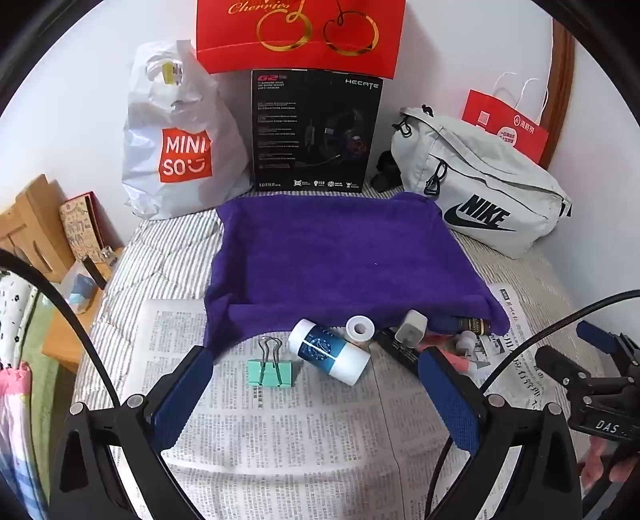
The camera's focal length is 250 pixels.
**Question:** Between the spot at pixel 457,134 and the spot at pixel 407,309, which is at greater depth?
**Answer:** the spot at pixel 457,134

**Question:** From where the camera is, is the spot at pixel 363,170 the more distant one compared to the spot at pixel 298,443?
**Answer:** yes

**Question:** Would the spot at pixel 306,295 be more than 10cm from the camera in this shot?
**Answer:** yes

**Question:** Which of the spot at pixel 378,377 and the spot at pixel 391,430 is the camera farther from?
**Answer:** the spot at pixel 378,377

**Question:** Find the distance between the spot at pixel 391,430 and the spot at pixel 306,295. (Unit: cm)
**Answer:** 17.6cm

